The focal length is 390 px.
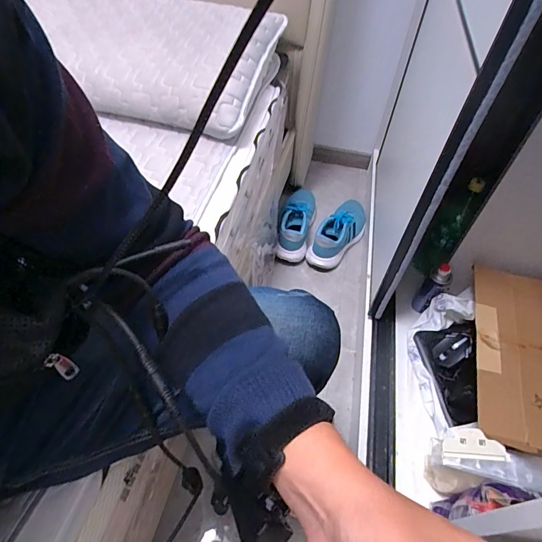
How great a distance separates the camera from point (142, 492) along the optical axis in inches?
19.15

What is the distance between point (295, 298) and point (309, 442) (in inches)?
7.65

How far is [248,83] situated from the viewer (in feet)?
2.634

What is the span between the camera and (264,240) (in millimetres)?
1195

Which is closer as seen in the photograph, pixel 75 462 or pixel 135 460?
pixel 75 462

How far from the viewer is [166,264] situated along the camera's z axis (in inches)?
13.99

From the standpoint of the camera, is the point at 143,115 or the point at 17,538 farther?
the point at 143,115

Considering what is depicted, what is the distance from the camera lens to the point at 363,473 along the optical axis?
25.3 centimetres

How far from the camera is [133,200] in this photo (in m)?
0.314

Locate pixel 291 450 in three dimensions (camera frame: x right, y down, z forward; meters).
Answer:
(0.014, 0.122, 0.266)

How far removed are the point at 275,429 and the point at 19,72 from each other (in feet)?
0.868

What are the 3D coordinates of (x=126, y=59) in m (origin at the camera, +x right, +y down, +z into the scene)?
(-0.295, -0.432, 0.804)

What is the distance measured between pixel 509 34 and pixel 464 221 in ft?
1.669

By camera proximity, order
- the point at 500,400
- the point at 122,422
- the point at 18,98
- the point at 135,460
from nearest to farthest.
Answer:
1. the point at 18,98
2. the point at 122,422
3. the point at 135,460
4. the point at 500,400

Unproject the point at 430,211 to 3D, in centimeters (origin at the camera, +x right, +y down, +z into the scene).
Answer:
(27.6, -10.3, 68.0)

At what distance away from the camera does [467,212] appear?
87.5 cm

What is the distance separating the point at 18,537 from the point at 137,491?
0.402ft

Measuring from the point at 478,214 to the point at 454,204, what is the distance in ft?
0.193

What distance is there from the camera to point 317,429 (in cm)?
27.3

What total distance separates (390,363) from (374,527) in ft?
2.392

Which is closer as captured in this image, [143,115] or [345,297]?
[143,115]

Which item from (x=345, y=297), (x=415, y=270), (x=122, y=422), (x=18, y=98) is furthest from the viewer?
(x=345, y=297)

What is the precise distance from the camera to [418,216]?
716 mm
